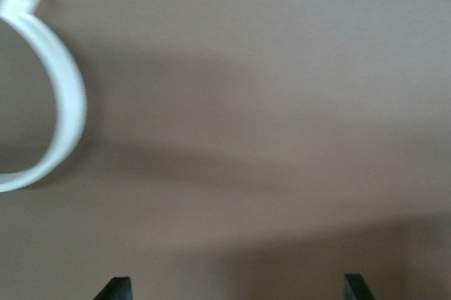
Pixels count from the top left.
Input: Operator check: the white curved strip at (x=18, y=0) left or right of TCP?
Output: left
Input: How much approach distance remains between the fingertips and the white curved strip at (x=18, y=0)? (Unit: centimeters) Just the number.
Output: 10.7
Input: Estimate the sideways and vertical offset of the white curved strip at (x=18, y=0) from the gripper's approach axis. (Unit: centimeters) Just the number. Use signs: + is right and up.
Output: [-16.7, 16.1]
